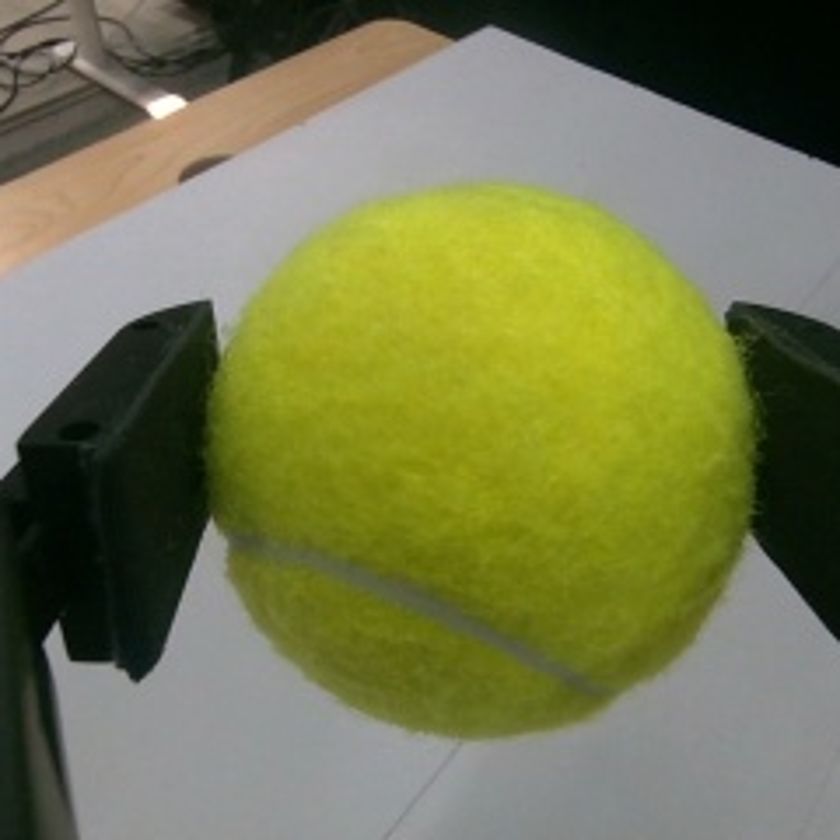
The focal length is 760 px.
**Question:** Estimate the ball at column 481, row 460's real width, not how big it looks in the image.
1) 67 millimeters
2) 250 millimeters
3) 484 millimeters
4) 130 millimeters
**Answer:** 1

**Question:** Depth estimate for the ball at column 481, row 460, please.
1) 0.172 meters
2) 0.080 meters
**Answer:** 2

